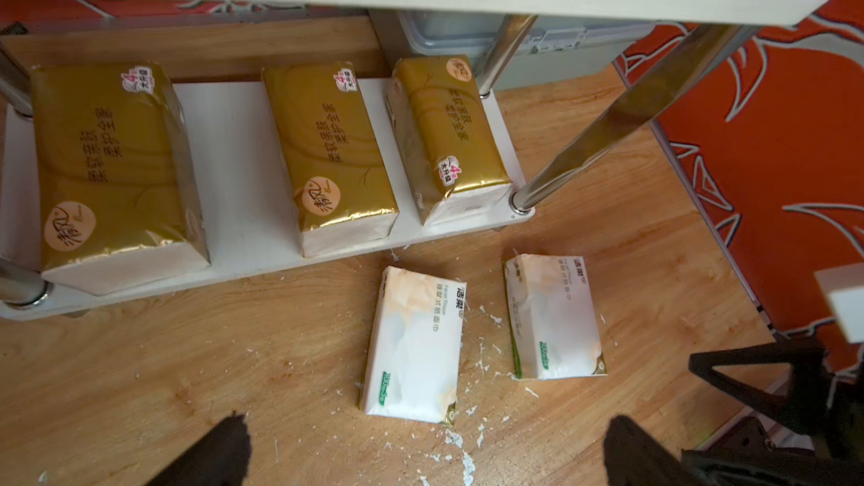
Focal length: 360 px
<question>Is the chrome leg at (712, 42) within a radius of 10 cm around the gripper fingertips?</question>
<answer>No.</answer>
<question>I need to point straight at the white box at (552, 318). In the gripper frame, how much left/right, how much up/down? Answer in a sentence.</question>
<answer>The gripper should go 14.9 cm to the right and 17.7 cm down.</answer>
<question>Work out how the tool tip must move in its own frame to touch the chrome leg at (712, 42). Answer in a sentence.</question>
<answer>Move the gripper 17.6 cm to the right, 8.5 cm up and 17.8 cm forward.</answer>
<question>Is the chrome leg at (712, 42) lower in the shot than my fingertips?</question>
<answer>No.</answer>
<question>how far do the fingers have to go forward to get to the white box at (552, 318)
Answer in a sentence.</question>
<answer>Only counting the approach direction, the white box at (552, 318) is forward of the fingertip plane by 25.6 cm.</answer>
